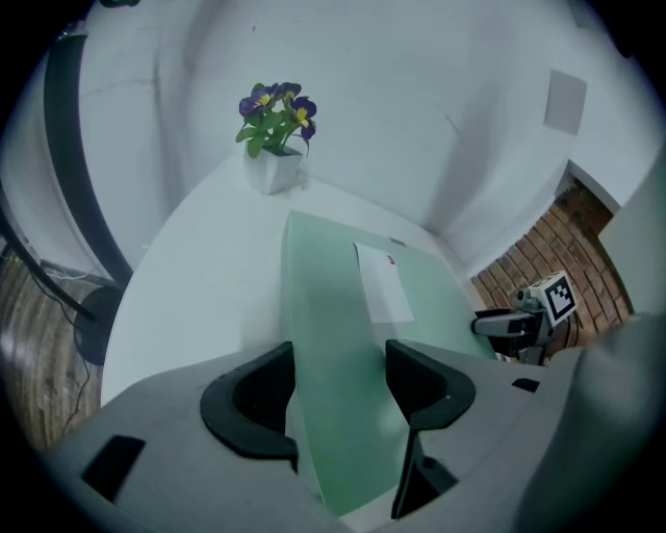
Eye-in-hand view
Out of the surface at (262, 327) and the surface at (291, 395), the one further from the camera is the surface at (262, 327).
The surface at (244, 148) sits 252 mm from the camera.
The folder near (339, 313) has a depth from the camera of 102 mm.
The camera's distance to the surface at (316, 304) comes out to 99 mm.
